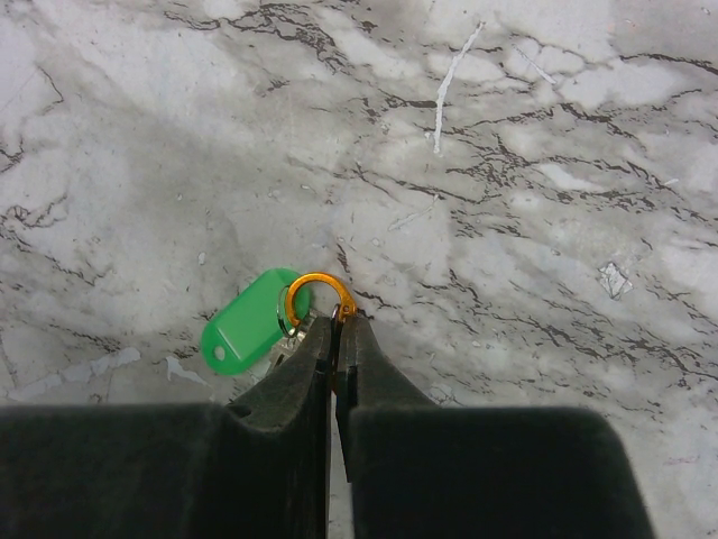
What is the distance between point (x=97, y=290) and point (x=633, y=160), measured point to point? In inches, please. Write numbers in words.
Eight inches.

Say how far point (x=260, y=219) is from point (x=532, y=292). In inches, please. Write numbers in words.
Four inches.

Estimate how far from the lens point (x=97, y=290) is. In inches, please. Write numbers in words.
Seven inches.

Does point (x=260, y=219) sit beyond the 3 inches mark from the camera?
Yes.

